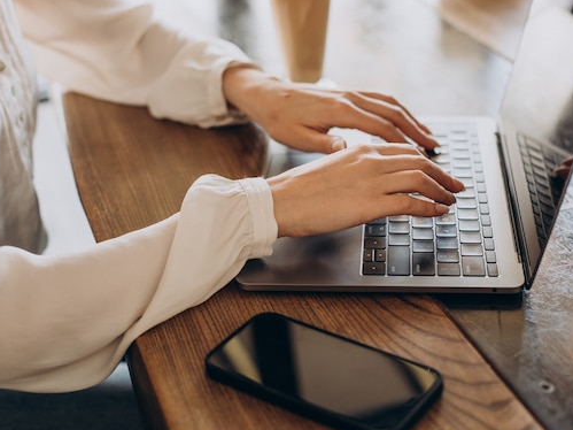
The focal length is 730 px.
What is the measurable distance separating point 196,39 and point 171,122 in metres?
0.12

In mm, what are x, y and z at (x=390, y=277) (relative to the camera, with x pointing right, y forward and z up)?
(93, 649, -56)

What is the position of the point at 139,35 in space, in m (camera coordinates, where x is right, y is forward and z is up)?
(-0.20, 1.01, 0.25)

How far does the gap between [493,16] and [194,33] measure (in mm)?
555

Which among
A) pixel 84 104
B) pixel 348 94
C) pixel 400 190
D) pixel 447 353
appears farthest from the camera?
pixel 84 104

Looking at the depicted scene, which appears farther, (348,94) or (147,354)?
(348,94)

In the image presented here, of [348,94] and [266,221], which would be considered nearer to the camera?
[266,221]

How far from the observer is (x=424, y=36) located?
1200 millimetres

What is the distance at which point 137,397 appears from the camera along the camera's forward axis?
0.64 metres

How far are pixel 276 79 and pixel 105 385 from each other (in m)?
0.43

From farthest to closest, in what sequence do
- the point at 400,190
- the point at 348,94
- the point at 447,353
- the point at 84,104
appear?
the point at 84,104 → the point at 348,94 → the point at 400,190 → the point at 447,353

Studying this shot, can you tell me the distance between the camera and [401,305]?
2.07 ft

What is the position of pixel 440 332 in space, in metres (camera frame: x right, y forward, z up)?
(0.13, 0.60, -0.10)

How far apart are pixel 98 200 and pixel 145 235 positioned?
185mm

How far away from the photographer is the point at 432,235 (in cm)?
70

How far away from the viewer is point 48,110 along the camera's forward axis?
5.15 feet

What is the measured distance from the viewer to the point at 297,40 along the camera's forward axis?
1011 mm

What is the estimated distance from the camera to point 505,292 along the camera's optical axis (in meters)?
0.63

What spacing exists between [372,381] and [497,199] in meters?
0.30

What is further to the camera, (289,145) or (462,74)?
(462,74)

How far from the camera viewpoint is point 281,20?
3.30 ft

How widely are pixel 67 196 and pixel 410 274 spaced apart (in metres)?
0.92

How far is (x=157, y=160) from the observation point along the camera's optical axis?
877mm
